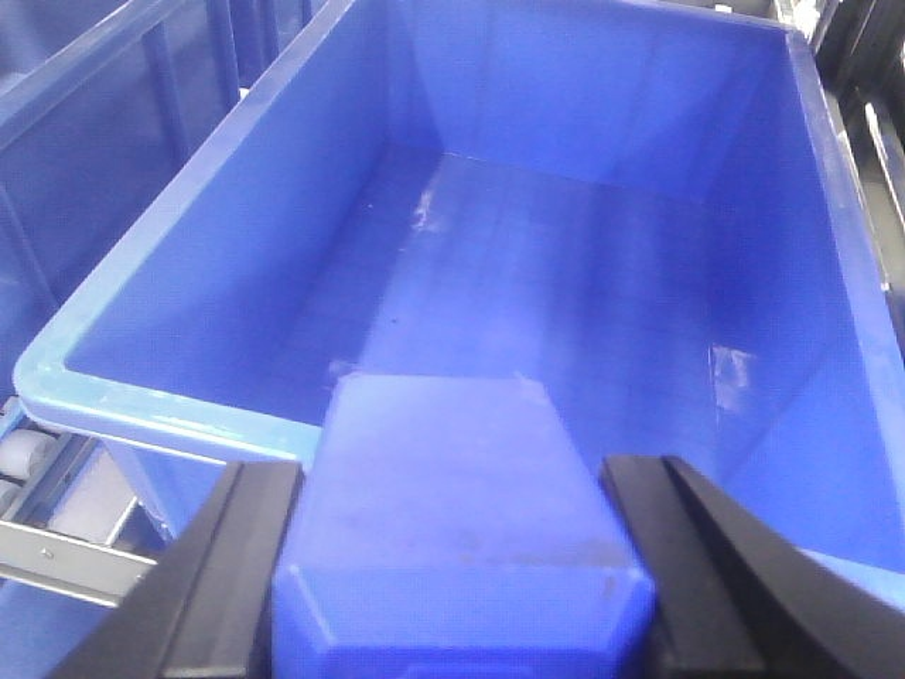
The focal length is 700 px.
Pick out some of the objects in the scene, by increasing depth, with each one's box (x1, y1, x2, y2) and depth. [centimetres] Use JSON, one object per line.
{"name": "blue plastic bin", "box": [0, 0, 238, 399], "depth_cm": 47.3}
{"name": "blue plastic bin", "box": [16, 0, 905, 570], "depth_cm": 63.9}

